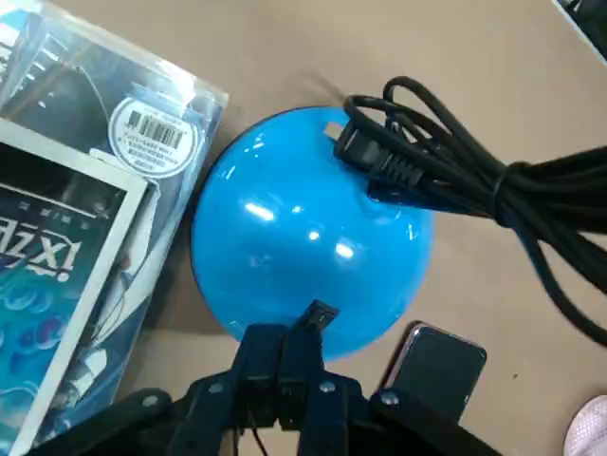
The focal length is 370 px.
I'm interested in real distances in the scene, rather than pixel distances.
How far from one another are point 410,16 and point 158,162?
158 millimetres

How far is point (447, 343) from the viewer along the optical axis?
0.248 metres

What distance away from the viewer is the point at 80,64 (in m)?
0.144

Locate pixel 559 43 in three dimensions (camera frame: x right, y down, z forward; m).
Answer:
(0.172, -0.129, 0.248)

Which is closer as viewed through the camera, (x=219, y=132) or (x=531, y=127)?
(x=219, y=132)

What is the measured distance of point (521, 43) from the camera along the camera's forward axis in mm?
236

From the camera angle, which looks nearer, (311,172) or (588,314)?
(311,172)

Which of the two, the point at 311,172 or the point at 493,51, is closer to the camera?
the point at 311,172

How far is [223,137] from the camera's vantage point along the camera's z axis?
17.8 centimetres

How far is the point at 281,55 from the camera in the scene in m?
0.180

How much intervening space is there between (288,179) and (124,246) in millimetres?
79

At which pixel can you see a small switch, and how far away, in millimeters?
[321,313], 171 millimeters

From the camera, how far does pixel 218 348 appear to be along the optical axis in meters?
0.194

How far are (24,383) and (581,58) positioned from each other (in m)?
0.379

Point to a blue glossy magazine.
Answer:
(85, 123)

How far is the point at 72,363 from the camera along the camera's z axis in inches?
6.27

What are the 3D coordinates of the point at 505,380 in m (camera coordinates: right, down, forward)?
(0.156, 0.116, 0.285)

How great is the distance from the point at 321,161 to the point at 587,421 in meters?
0.355

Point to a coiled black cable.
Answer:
(474,181)

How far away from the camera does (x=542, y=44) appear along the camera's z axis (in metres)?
0.243
